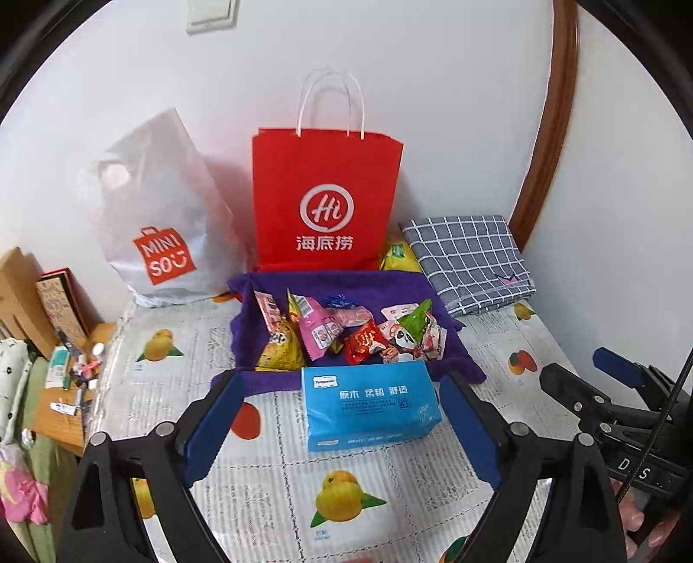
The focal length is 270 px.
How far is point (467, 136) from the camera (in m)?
0.457
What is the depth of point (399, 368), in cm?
31.1
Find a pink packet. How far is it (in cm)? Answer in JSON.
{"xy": [318, 327], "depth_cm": 34.1}
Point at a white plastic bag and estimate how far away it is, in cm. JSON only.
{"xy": [162, 219], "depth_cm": 29.8}
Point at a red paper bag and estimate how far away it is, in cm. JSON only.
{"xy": [323, 186], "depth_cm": 37.1}
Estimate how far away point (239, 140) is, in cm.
38.3
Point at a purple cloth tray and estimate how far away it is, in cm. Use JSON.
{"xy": [376, 290], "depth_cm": 49.5}
